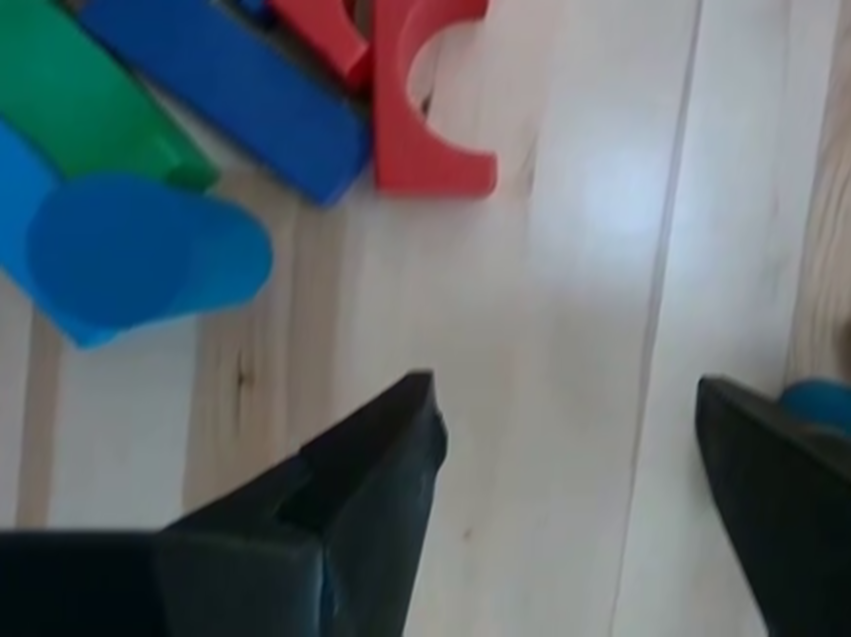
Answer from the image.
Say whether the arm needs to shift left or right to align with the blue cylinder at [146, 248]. Left
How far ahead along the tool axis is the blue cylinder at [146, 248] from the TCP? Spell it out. Two centimetres
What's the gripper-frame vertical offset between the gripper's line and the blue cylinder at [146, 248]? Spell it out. Two centimetres up
